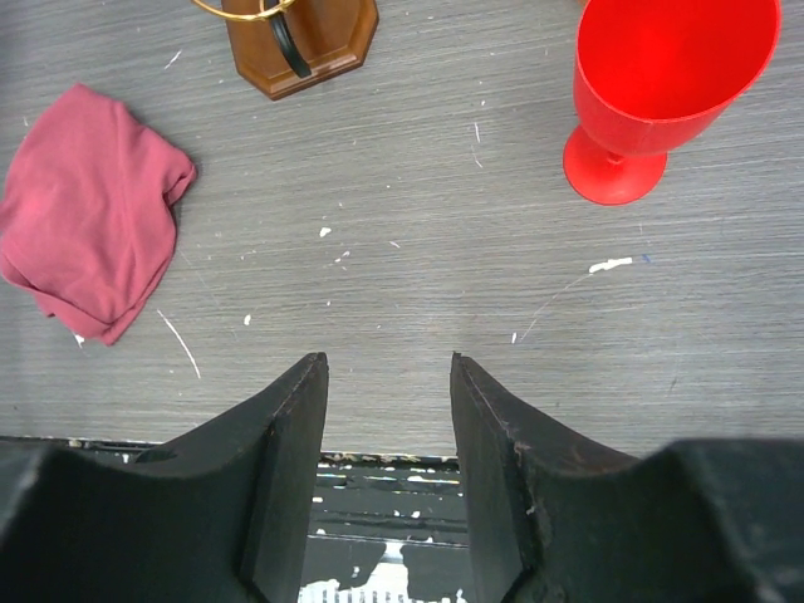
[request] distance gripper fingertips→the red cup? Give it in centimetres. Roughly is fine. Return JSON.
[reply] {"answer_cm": 27}
